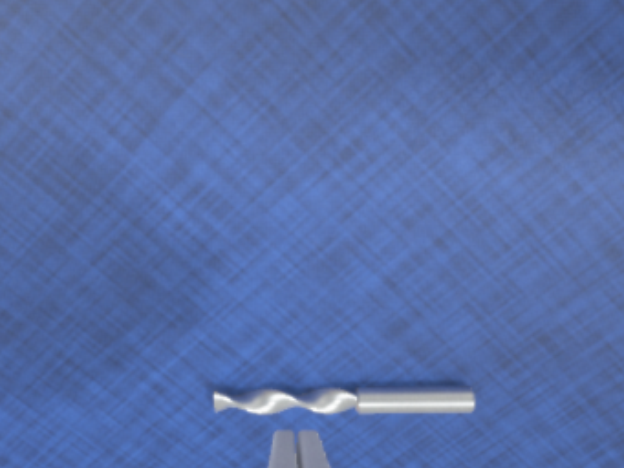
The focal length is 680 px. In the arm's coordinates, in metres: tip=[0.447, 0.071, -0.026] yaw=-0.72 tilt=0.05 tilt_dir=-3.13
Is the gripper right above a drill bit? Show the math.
Drill bit: pixel (357, 401)
Going straight down, the gripper lands at: (289, 314)
Offset right in the picture ≈ 0.020 m
Offset up in the picture ≈ -0.024 m
Picture right, in the arm's axes = (cos(yaw), sin(yaw)) = (cos(-0.72), sin(-0.72)) = (0.752, -0.659)
Picture up, in the arm's axes = (-sin(yaw), cos(yaw)) = (0.659, 0.752)
Move = offset right × picture right + offset up × picture up = 0.020 × (0.752, -0.659) + (-0.024) × (0.659, 0.752) = (-0.001, -0.031) m
New position = tip + move = (0.447, 0.071) + (-0.001, -0.031) = (0.446, 0.040) m
Length of the move = √((-0.001)² + (-0.031)²) = 0.031 m
Lined up (within 0.02 m)? 0.031 ≥ 0.02, so no
